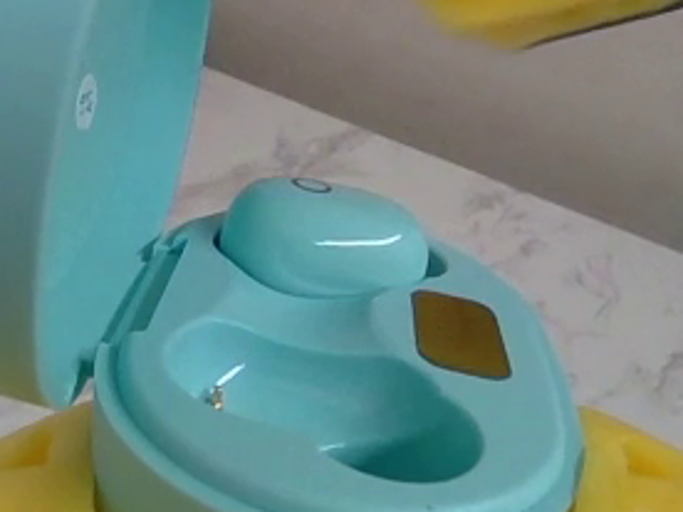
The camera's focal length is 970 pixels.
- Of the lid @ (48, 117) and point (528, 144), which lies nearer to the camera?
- the lid @ (48, 117)
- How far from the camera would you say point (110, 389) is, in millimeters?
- 72 millimeters
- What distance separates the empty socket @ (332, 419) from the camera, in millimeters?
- 79 millimeters
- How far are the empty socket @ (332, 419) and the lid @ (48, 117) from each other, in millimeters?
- 33 millimeters
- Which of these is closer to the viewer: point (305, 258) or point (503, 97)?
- point (305, 258)
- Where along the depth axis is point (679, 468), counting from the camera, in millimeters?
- 78 millimeters
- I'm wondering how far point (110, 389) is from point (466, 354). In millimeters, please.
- 30 millimeters
